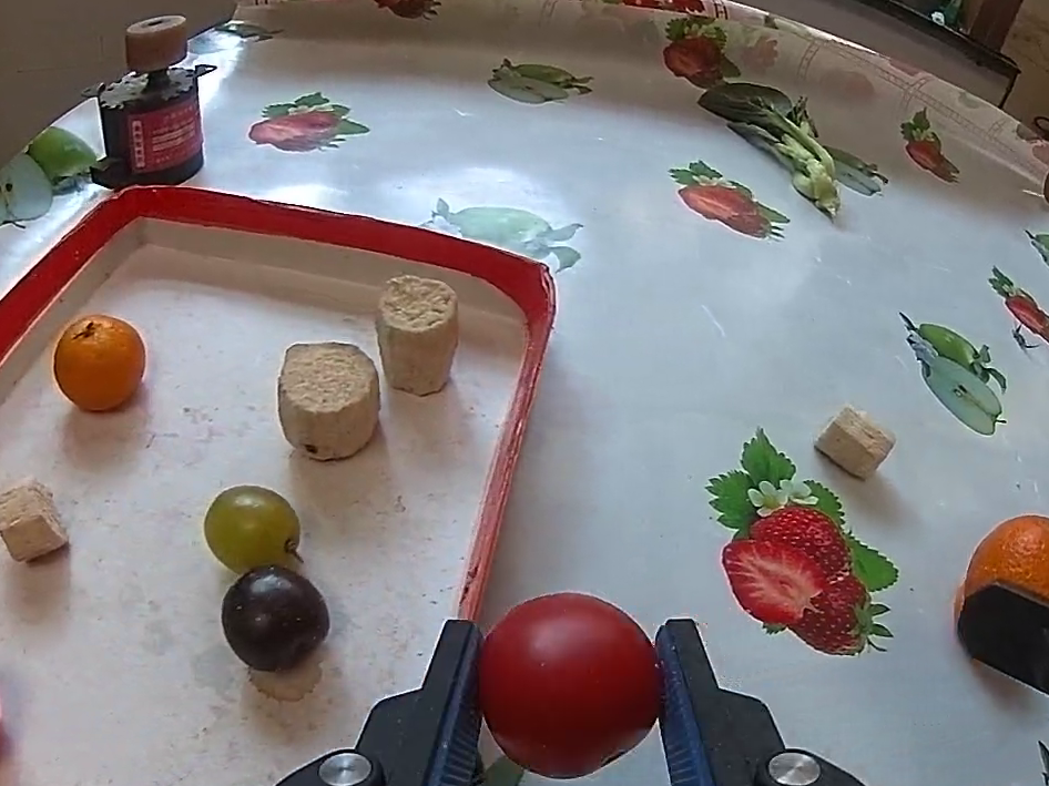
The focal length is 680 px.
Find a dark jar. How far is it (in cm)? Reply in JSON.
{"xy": [150, 120], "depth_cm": 26.6}
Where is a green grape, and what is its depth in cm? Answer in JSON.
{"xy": [250, 527], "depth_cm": 17.0}
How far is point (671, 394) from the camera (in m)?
0.272
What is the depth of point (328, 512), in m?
0.202
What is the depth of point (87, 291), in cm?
23.4
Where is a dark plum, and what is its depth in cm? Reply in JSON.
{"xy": [275, 619], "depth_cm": 15.5}
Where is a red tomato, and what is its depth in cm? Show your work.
Position in the image: (569, 685)
Opposite edges: (488, 729), (646, 635)
Span in the image = sqrt((646 - 488)^2 + (729 - 635)^2) = 184 px
Real span ≈ 3.1 cm
Distance = focal length * real span / span in the image = 680 * 3.1 / 184 = 11.5 cm
